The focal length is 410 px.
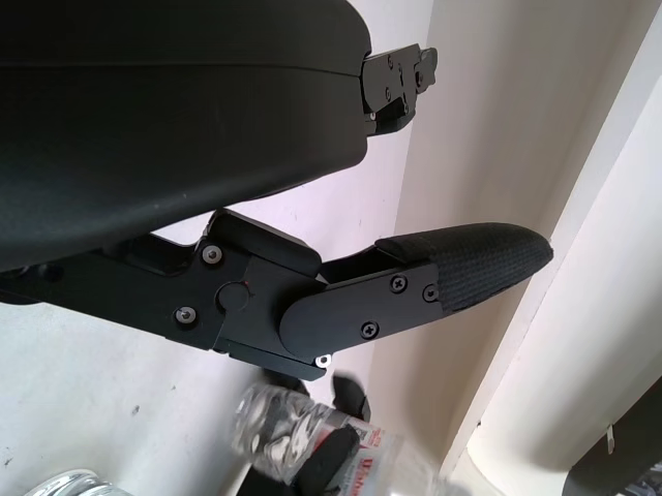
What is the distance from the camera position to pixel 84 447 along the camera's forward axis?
0.726 feet

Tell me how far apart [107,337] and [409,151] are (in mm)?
516

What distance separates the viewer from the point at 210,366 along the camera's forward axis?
12.87 inches

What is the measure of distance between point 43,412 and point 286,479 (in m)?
0.16

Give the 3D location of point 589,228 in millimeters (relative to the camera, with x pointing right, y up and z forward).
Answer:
(338, 22, 526)

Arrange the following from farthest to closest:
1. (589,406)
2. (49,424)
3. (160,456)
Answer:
(589,406)
(160,456)
(49,424)

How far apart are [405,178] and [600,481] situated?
0.53m

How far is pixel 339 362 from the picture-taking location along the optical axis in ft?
2.61

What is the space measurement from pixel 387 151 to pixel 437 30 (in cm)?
17.4

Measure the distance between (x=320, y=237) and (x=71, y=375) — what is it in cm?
28.1

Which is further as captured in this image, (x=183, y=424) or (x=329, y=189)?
(x=329, y=189)

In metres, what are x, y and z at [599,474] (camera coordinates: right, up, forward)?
(0.398, -0.339, 0.595)

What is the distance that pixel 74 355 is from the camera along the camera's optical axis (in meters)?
0.20

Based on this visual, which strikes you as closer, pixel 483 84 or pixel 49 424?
pixel 49 424

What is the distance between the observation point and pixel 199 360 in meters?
0.31

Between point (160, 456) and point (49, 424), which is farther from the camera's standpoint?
point (160, 456)

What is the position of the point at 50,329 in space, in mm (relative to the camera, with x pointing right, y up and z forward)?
(-131, -39, 189)

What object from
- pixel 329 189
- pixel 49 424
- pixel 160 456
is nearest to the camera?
pixel 49 424

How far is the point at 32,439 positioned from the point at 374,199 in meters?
0.46

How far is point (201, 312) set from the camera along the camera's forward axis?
91 mm

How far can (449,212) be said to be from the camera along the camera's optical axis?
0.65 meters

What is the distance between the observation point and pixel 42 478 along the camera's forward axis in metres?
0.20

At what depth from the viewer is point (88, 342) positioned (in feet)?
0.69
